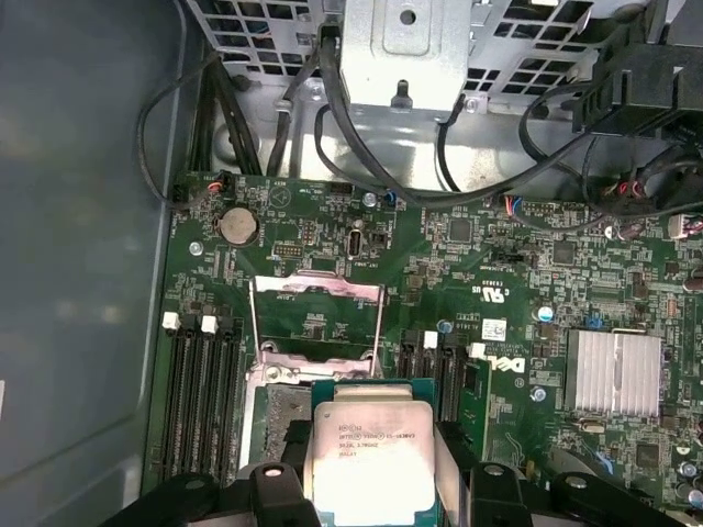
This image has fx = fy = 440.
Pixel column 524, row 83 has a depth from the camera of 9.5in.
From the viewpoint of this photo, pixel column 554, row 383 is 9.3in away.
The distance between the lens and pixel column 307, row 441 is 5.3in.
